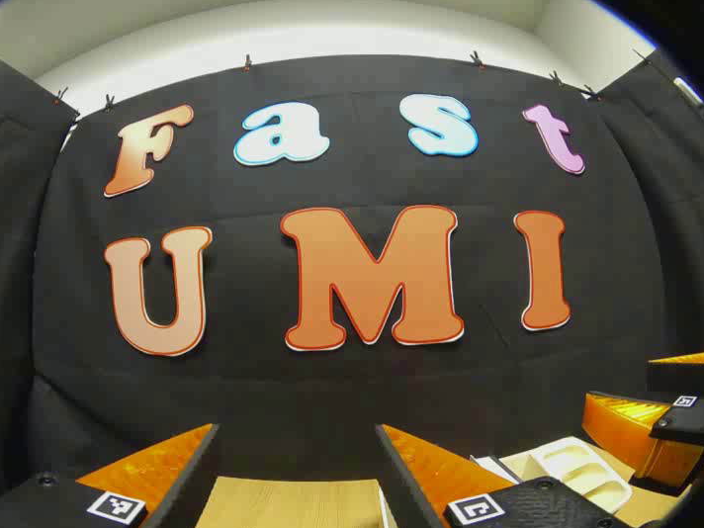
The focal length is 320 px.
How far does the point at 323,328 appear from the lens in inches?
24.11

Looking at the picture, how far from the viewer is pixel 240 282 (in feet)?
2.042

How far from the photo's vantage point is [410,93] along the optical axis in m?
0.756

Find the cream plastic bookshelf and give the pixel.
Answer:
[578,467]

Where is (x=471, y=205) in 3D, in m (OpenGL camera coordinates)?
(0.275, 0.155, -0.680)

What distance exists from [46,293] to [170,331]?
0.520 m

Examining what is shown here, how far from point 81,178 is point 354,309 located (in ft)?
3.179

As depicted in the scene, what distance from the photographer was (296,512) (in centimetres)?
44.1

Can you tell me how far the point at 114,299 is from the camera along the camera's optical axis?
0.623 meters

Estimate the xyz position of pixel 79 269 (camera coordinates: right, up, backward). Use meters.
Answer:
(-0.753, 0.006, -0.644)

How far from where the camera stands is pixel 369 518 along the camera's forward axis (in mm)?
421

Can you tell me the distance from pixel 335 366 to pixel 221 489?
17.62 inches

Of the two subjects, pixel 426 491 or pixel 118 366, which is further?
pixel 118 366

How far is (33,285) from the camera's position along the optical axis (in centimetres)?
62.0

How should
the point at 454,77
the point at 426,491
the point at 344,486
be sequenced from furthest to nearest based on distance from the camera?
the point at 454,77 → the point at 344,486 → the point at 426,491

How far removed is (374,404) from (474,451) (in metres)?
0.316

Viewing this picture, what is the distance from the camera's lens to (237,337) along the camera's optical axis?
1.976ft

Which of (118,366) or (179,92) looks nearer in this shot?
(118,366)
